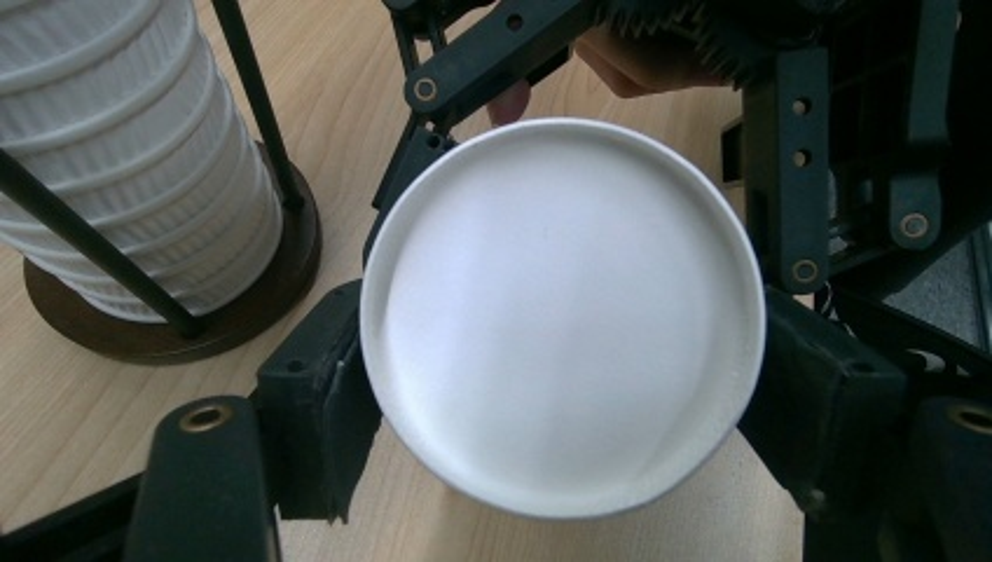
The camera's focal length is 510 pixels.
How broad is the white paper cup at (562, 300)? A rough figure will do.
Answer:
6 centimetres
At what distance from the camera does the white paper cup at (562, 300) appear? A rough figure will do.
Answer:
7 centimetres
